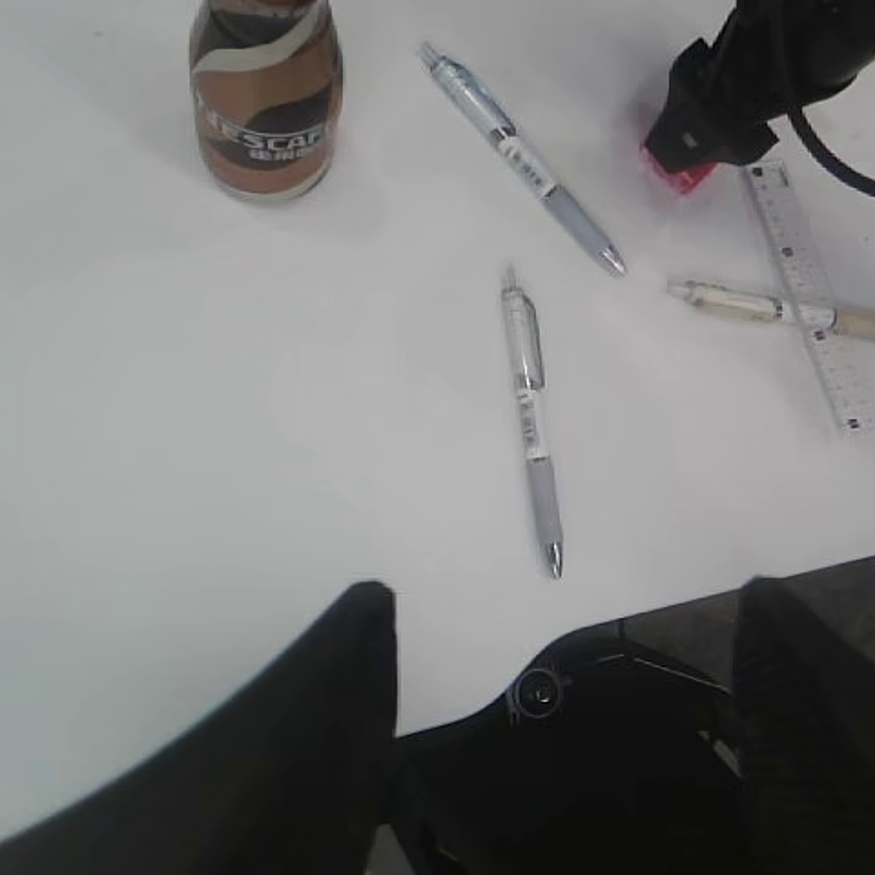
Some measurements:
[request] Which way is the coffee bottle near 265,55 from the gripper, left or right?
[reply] Left
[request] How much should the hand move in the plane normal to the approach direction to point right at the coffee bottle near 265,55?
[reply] Left by 102 millimetres / up by 74 millimetres
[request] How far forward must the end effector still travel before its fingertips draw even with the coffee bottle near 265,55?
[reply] 229 millimetres
